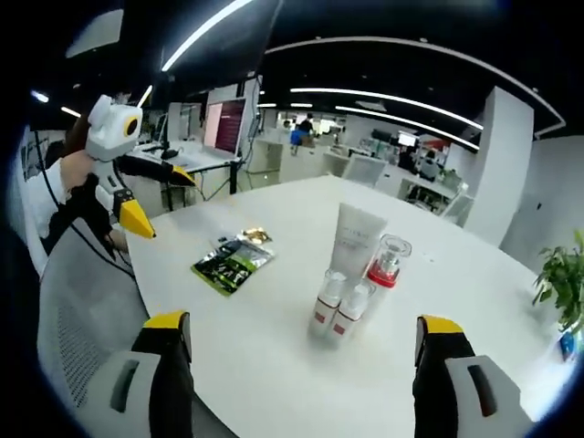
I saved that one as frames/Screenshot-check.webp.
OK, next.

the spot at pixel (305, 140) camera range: 2978mm.
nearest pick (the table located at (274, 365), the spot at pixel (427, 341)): The spot at pixel (427, 341).
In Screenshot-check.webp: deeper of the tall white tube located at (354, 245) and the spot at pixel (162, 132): The spot at pixel (162, 132).
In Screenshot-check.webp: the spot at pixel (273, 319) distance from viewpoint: 276mm.
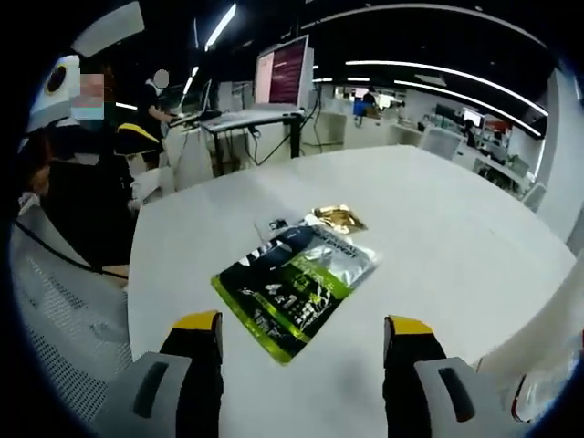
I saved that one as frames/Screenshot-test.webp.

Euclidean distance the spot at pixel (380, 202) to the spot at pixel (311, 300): 235mm.
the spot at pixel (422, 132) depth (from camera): 1872mm.
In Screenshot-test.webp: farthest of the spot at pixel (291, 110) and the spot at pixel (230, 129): The spot at pixel (291, 110).
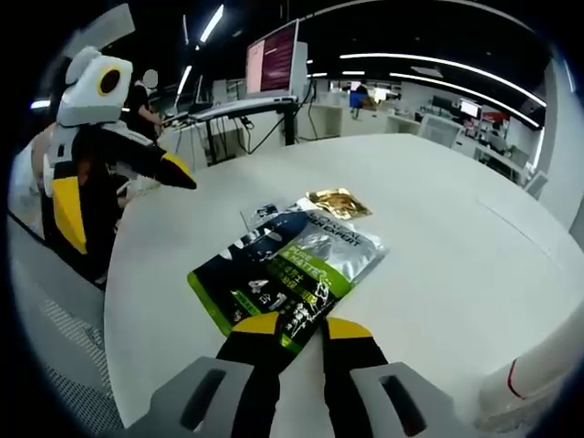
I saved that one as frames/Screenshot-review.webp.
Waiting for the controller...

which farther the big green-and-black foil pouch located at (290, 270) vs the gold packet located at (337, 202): The gold packet.
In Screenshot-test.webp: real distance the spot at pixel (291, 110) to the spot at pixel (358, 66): 5272mm.
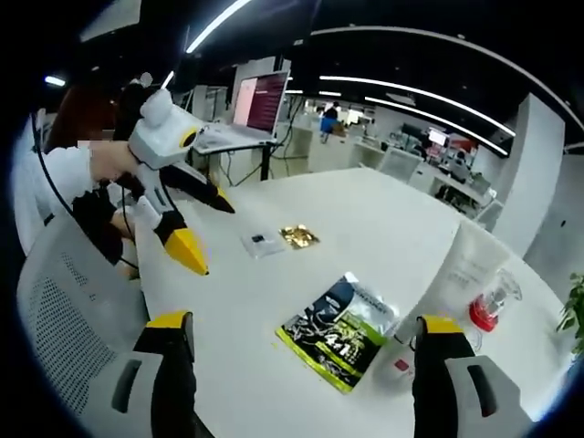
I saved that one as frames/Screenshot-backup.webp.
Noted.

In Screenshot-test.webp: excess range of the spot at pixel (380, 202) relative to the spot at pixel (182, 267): 131mm.
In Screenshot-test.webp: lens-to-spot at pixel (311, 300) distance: 171mm.
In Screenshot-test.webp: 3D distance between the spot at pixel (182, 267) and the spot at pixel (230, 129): 352mm.
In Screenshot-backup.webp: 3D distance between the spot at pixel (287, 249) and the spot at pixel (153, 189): 252mm.
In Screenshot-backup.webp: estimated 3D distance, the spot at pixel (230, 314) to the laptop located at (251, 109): 709mm.
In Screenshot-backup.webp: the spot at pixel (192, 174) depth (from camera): 232mm.
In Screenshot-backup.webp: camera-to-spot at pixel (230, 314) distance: 222mm.
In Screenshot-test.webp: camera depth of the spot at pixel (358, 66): 3627mm.
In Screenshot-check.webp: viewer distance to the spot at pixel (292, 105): 4702mm.
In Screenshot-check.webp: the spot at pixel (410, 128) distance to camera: 4089mm.
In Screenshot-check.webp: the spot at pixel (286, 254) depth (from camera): 436mm.
